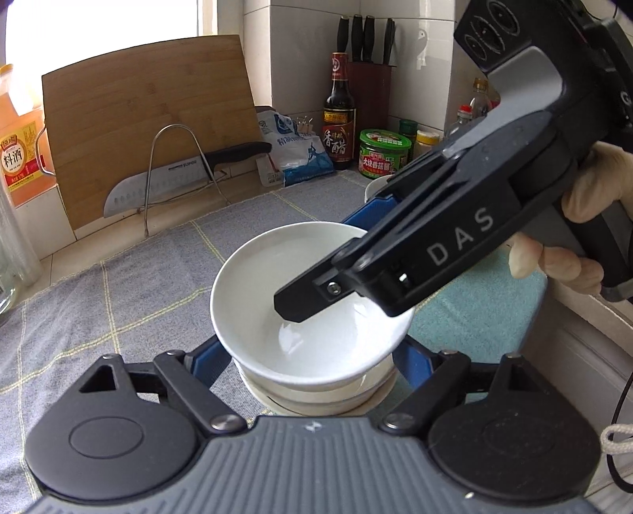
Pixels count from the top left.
the teal cloth at (475,316) camera range: 282 mm
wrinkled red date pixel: No wrinkled red date visible
point (230,190) depth beyond point (555,240): 409 mm
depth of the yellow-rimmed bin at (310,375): Not in this picture
point (260,124) vs point (90,185) nearer: Point (90,185)
